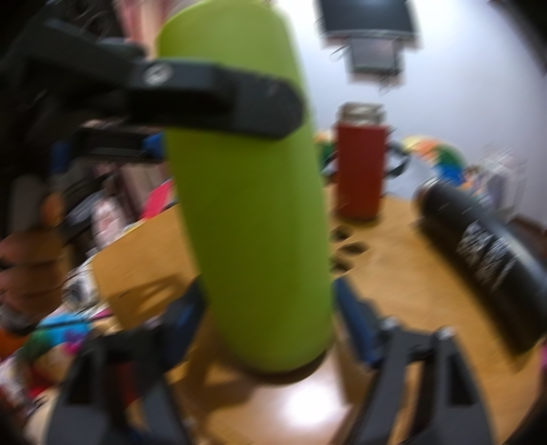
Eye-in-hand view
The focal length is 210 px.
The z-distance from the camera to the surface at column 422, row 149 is 66.3 cm.
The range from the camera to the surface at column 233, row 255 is 6.8 cm.
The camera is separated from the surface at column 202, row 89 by 3.9 cm.
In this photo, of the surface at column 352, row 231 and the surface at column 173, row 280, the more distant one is the surface at column 352, row 231.
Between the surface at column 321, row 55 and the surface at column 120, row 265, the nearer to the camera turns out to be the surface at column 120, row 265.
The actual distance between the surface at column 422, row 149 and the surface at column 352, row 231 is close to 78.2 cm.
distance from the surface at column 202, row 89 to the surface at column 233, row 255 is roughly 5.0 cm
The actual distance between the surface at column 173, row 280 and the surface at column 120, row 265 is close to 9.3 cm.
